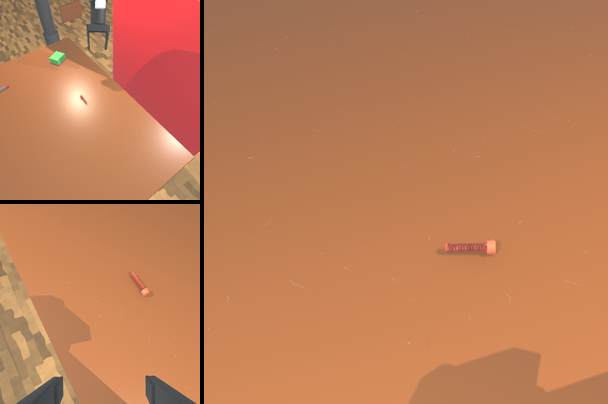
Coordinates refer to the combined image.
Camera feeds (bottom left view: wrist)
Could you estimate how far point column 82, row 275 is from the camera? Round it. Answer: 0.33 m
So how far away from us is the bolt @ column 140, row 285 in this picture? Round it. Answer: 0.32 m
Distance of point column 130, row 337 from the lens? Round it. Answer: 0.29 m
If I'm looking through this camera, how far away is point column 154, row 343? Round it. Answer: 0.29 m
Which of these is closer to the viewer: point column 191, row 388 or point column 53, row 236? Answer: point column 191, row 388
What's the distance to point column 167, row 296 from the camera position? Round it. Answer: 0.33 m
Length of the straight line joining the bolt @ column 140, row 285 and point column 167, row 296? Round it. Answer: 0.05 m
I want to know how far point column 1, row 253 is from the camera. Round it. Answer: 1.30 m
